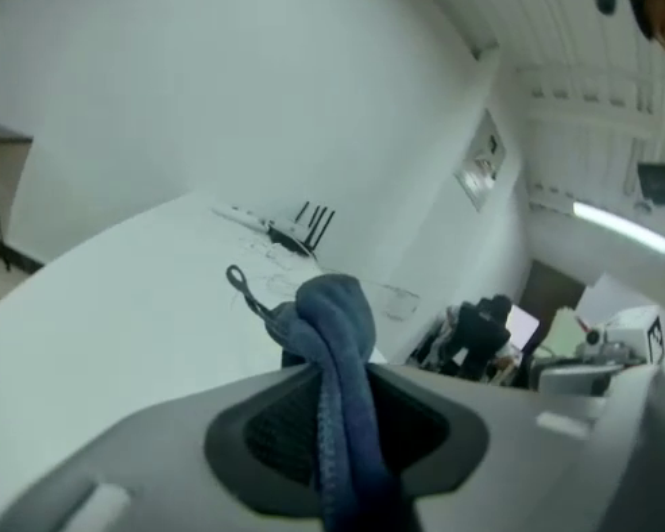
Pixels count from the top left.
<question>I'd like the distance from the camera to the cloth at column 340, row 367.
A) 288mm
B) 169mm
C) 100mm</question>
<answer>C</answer>
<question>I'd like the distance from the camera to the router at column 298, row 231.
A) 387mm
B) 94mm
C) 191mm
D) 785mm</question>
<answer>D</answer>
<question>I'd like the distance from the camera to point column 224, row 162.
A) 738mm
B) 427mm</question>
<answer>A</answer>
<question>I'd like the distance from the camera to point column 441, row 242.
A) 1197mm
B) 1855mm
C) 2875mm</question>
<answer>A</answer>
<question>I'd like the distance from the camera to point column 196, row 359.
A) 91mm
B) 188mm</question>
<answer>B</answer>
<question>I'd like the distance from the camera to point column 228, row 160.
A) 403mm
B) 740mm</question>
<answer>B</answer>
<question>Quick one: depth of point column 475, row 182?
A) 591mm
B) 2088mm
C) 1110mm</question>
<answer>C</answer>
